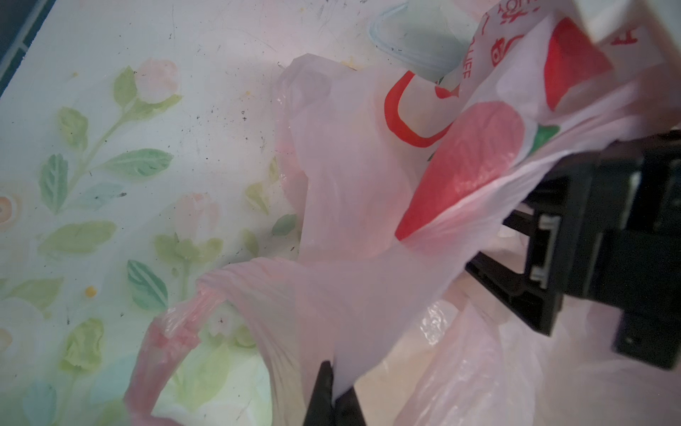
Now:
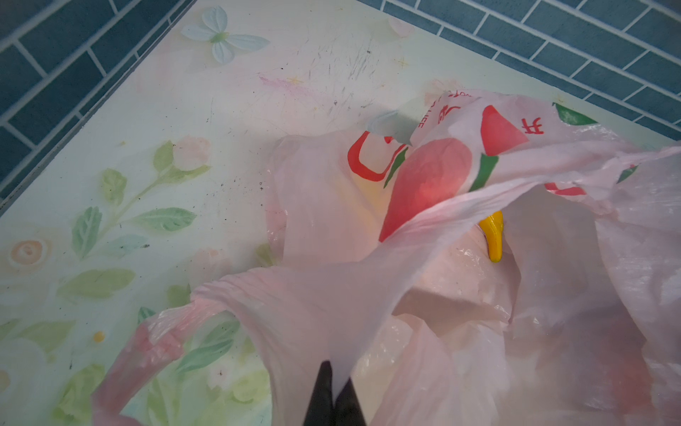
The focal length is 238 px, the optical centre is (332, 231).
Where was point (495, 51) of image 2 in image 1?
out of view
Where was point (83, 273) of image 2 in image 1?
[61, 228]
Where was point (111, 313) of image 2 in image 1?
[99, 268]
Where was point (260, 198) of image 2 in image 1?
[245, 131]
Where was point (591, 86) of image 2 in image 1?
out of view
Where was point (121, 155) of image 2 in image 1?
[75, 90]
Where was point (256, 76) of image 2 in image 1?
out of view
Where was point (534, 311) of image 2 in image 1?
hidden
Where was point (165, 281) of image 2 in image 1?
[149, 231]
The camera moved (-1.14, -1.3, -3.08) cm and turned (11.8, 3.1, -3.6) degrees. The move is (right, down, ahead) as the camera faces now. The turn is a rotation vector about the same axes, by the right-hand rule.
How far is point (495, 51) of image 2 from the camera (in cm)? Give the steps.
Same point in image 1: out of view, so can't triangulate
Depth ≈ 48.8 cm
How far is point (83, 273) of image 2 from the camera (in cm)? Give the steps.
Same point in image 1: (61, 228)
Lens distortion: small
With the camera's turn undone = (61, 228) rotated by (-11.8, -3.1, 3.6) degrees = (25, 260)
Parallax in x = 25 − 83 = -58 px
Pixels from centre = 25 − 332 = -307 px
Depth = (focal length × move right − pixels from centre × move ahead) / parallax = (238 × (-1.14) − (-307) × (-3.08)) / (-58) = (-271.32 − 945.56) / (-58) = -1216.88 / (-58) = 21.0 cm
